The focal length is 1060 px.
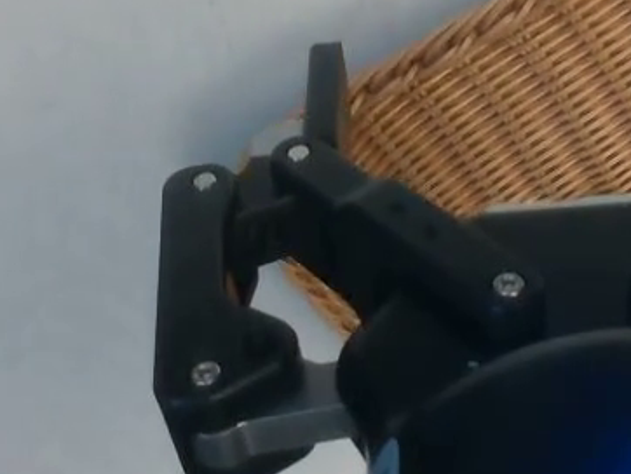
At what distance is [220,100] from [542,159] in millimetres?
148

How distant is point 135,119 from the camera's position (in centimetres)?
49.0

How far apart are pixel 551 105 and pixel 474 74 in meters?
0.04

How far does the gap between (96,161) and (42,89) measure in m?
0.04

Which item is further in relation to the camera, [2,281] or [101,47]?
[2,281]

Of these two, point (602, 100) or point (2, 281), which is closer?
point (602, 100)

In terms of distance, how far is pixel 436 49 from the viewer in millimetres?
393

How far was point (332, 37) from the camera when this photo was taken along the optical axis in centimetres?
45.8

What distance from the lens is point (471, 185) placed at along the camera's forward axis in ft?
1.58

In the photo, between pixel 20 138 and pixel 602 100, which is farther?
pixel 20 138

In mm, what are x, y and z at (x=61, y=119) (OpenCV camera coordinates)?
(-115, -54, 493)

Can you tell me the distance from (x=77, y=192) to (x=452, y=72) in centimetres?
18.9

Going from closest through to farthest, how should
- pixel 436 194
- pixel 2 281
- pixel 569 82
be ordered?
pixel 569 82 < pixel 436 194 < pixel 2 281

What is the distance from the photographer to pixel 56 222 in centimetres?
52.7

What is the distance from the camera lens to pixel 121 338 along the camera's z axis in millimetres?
567

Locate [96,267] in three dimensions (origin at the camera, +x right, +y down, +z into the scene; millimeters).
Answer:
(-108, 15, 540)

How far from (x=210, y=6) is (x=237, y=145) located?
0.226 feet

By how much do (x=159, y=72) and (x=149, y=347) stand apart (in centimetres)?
16.4

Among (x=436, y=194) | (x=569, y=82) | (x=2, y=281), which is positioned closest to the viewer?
(x=569, y=82)

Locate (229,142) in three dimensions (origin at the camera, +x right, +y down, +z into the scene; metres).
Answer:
(-0.040, -0.044, 0.493)

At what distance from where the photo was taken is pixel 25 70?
0.48 meters

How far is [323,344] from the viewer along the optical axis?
1.822 ft

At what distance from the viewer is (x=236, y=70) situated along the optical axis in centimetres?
47.1
